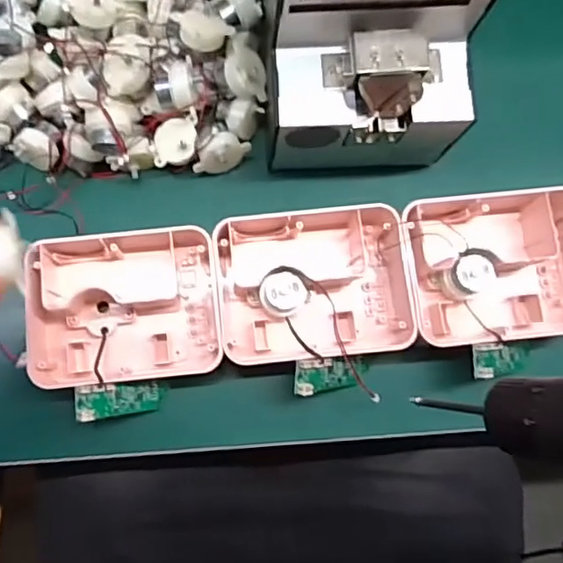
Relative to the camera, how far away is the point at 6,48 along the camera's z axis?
37.5 centimetres

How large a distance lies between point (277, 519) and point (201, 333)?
168 millimetres

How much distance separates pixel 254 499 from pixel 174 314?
16.7 cm

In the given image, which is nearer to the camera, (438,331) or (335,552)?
(438,331)

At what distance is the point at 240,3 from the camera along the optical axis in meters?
0.390

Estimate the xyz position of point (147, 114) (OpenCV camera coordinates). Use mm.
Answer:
(-101, -124, 402)

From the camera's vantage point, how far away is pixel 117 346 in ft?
1.282

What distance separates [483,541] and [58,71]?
1.580 ft

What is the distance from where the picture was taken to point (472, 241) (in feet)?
1.554

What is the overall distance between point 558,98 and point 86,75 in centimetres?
37.3

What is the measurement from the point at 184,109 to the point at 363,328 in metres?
0.201

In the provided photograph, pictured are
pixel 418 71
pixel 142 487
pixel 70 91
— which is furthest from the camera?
pixel 142 487

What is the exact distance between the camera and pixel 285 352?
403mm

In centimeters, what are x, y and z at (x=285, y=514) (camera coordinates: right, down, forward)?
(0.0, 18.3, 45.4)

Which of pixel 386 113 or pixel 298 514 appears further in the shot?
pixel 298 514

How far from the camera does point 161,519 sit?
0.439 metres

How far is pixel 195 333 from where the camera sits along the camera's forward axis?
0.400 meters

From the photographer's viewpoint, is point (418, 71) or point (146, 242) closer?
point (418, 71)

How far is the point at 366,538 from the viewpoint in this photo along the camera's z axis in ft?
1.496

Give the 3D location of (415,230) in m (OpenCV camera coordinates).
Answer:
(0.087, -0.035, 0.386)

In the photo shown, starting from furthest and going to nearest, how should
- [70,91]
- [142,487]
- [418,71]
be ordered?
[142,487], [70,91], [418,71]

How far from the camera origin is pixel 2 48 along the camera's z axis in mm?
373
